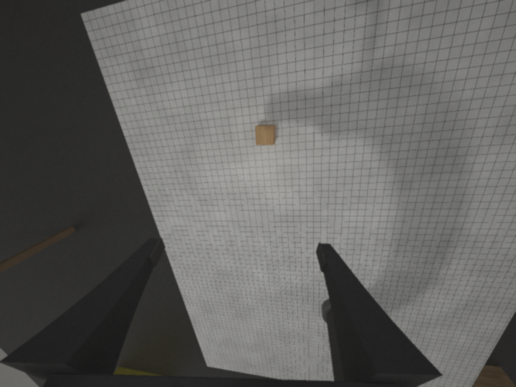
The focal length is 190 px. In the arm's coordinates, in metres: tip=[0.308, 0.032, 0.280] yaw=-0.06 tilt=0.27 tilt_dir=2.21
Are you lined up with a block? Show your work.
Block: pixel (265, 134)
Where the gripper would land: (276, 158)
Error right in the picture ≈ -0.019 m
Error up in the picture ≈ 0.044 m
Picture right, in the arm's axes = (cos(yaw), sin(yaw)) = (cos(-0.06), sin(-0.06)) = (0.998, -0.060)
Picture up, in the arm's axes = (-sin(yaw), cos(yaw)) = (0.060, 0.998)
Move = error right × picture right + error up × picture up = -0.019 × (0.998, -0.060) + 0.044 × (0.060, 0.998) = (-0.016, 0.045) m
New position = tip + move = (0.308, 0.032) + (-0.016, 0.045) = (0.292, 0.077) m
Length of the move = √((-0.016)² + 0.045²) = 0.048 m
Lined up (within 0.02 m)? 0.048 ≥ 0.02, so no
